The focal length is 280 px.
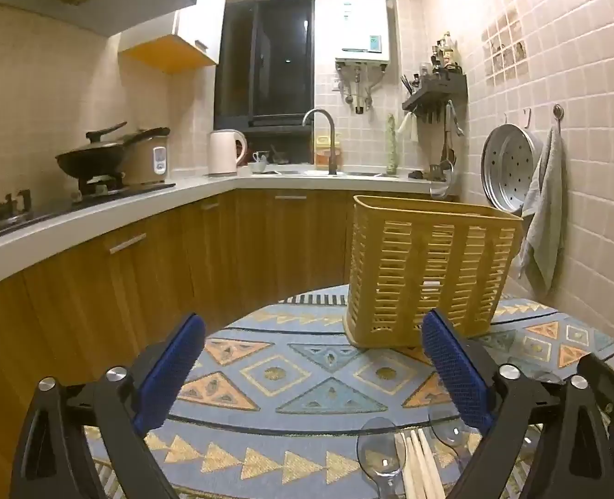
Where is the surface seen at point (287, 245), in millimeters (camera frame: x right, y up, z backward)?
(-91, 17, -1334)

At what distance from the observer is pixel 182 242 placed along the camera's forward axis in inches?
33.47

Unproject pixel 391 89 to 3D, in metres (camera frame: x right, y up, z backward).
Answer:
(0.534, 1.013, -1.538)

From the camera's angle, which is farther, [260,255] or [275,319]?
[260,255]

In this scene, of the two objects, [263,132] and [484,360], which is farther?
[263,132]

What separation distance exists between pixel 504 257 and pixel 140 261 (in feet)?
2.46

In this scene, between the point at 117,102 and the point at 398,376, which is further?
the point at 117,102

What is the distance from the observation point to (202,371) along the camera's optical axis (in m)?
0.23

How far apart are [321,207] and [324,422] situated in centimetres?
111.7

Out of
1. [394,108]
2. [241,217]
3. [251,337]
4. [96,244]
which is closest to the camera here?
[251,337]

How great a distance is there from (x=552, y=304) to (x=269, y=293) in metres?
1.23

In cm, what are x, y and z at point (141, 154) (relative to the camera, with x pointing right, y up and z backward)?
(-72.4, 40.4, -102.7)

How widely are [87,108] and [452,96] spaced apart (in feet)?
5.28

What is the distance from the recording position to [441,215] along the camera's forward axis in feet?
0.76

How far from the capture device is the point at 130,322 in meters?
0.59

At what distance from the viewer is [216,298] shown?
1.14 metres

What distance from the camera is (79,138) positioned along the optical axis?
83.8cm

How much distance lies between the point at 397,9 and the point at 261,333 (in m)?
1.95

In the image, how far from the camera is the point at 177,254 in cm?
82.0

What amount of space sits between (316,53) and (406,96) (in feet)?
2.14

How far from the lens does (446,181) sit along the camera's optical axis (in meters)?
1.12

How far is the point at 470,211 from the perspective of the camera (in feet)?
0.99

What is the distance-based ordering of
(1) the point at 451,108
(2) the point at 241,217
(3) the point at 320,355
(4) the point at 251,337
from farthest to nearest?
(2) the point at 241,217 > (1) the point at 451,108 > (4) the point at 251,337 > (3) the point at 320,355
